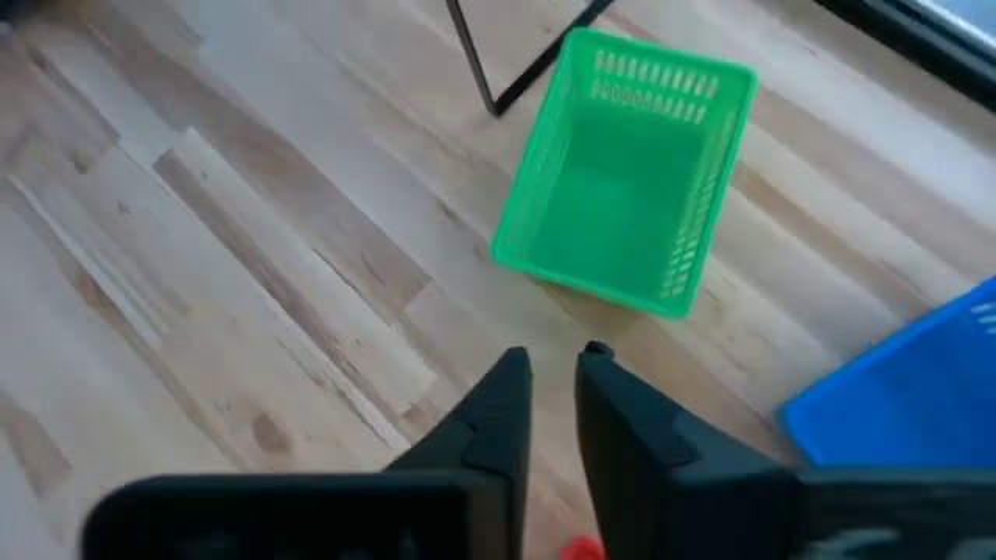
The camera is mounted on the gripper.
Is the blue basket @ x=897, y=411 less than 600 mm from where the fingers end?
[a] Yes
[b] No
[a]
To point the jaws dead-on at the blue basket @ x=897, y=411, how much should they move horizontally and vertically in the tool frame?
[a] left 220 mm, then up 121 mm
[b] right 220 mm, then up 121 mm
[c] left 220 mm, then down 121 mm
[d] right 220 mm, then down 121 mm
[d]
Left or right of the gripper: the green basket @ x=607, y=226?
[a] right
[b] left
[a]
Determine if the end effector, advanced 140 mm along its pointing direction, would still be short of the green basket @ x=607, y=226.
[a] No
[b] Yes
[b]
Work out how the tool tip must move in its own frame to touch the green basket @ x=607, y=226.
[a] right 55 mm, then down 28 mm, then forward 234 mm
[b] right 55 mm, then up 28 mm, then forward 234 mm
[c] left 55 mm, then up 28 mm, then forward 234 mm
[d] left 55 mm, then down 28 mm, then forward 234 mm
[a]
